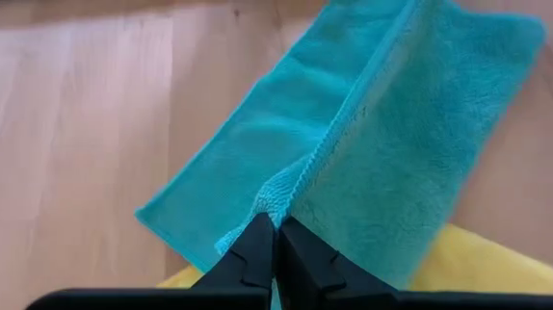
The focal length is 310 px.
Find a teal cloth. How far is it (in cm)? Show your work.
Pixel: (344, 147)
Opposite edges: (277, 64), (445, 219)
Span in pixels = sqrt((445 - 277)^2 + (219 - 64)^2) = 229 px
Actual span ≈ 15.9 cm
Depth = focal length * actual span / span in pixels = 310 * 15.9 / 229 = 21.5 cm
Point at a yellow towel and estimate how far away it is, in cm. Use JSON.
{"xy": [468, 264], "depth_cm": 18.1}
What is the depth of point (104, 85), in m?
0.25
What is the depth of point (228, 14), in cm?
27.0
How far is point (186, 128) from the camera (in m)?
0.23
